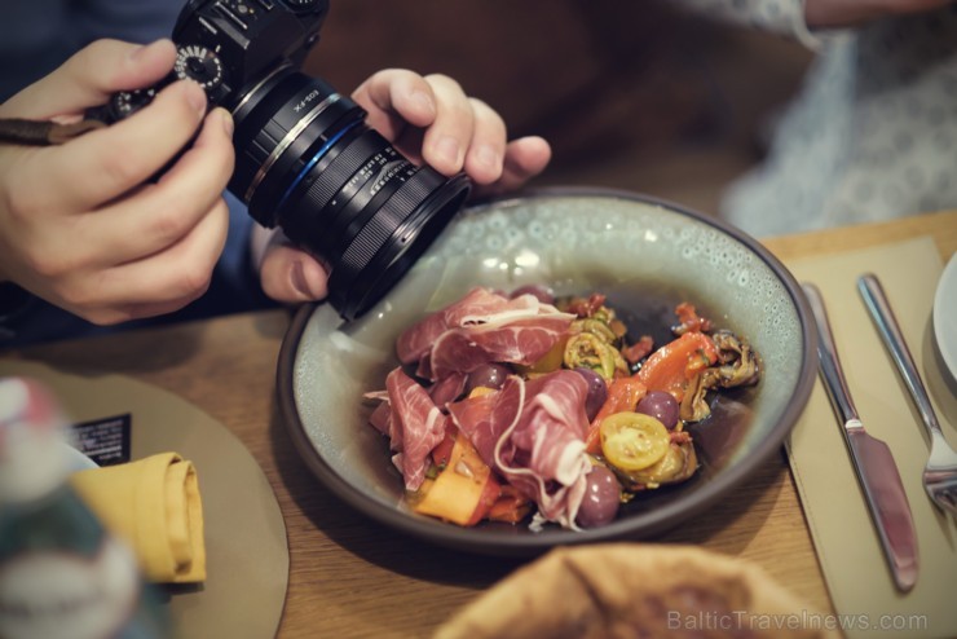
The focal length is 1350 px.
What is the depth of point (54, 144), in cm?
58.7
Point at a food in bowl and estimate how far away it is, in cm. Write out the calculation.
Pixel: (548, 406)
Edge pixels: (374, 426), (758, 379)
Apparent size = √((758 − 374)² + (426 − 379)²) = 387 px
Physical size ≈ 17.8 cm
Depth = focal length × physical size ÷ apparent size = 1350 × 17.8 ÷ 387 = 62.1 cm
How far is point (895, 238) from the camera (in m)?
0.730
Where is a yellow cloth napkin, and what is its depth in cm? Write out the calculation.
Pixel: (151, 514)
Edge pixels: (110, 466), (204, 580)
Apparent size = √((204 − 110)² + (580 − 466)²) = 148 px
Physical size ≈ 6.4 cm
Depth = focal length × physical size ÷ apparent size = 1350 × 6.4 ÷ 148 = 58.4 cm
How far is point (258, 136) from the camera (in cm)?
64.0
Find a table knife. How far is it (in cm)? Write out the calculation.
Pixel: (869, 459)
Edge pixels: (805, 283), (913, 584)
Apparent size = √((913 − 805)² + (584 − 283)²) = 320 px
Physical size ≈ 14.3 cm
Depth = focal length × physical size ÷ apparent size = 1350 × 14.3 ÷ 320 = 60.3 cm
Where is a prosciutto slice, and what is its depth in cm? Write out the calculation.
Pixel: (483, 334)
Edge pixels: (396, 351), (574, 316)
Apparent size = √((574 − 396)² + (351 − 316)²) = 181 px
Physical size ≈ 8.7 cm
Depth = focal length × physical size ÷ apparent size = 1350 × 8.7 ÷ 181 = 64.9 cm
